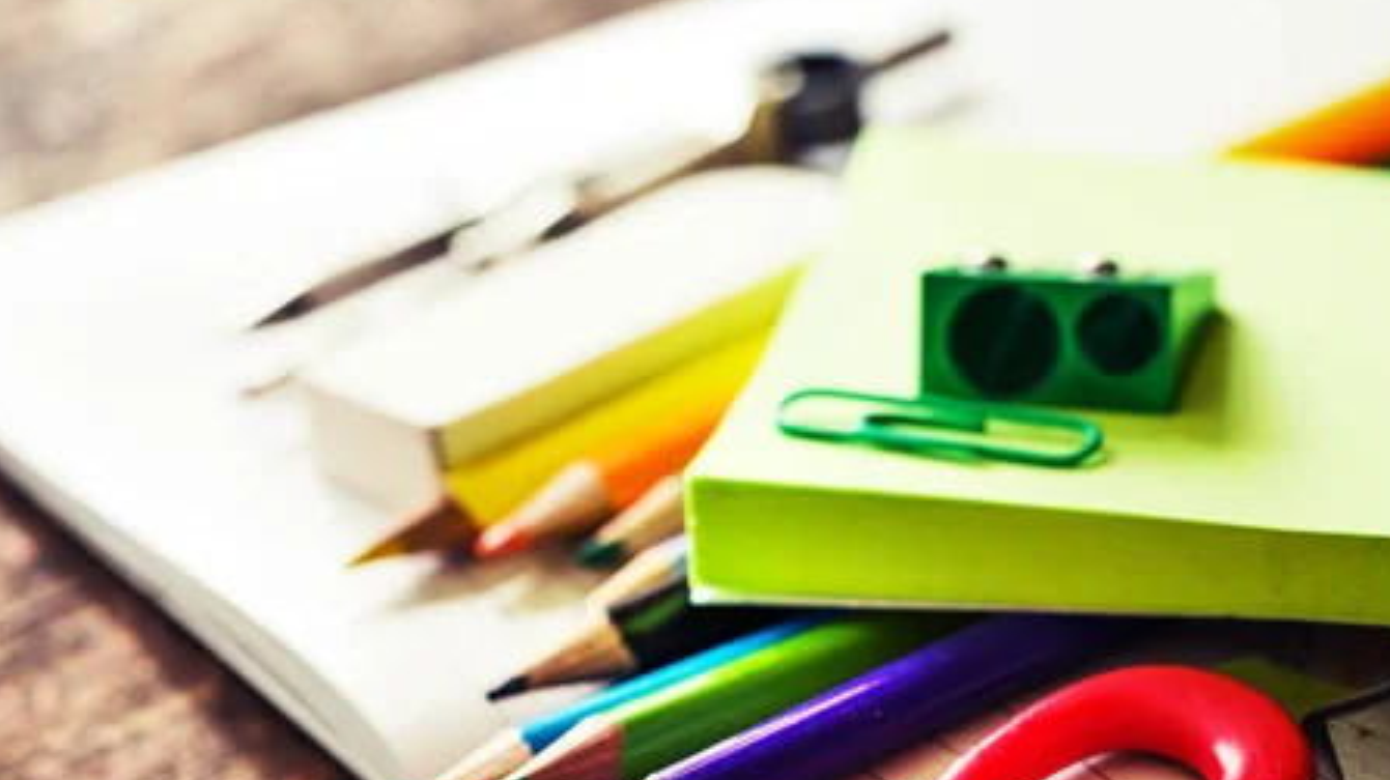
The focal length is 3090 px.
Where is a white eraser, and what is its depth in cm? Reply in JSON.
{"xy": [564, 327], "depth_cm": 34.1}
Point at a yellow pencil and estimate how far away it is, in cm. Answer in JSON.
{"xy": [564, 449], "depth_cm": 33.3}
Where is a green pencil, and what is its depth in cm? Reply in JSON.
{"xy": [710, 706], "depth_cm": 28.5}
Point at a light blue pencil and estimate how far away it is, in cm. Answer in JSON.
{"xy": [567, 719], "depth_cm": 28.8}
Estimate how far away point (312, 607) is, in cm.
31.9
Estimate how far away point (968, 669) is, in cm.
28.8
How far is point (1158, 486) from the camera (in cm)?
29.0
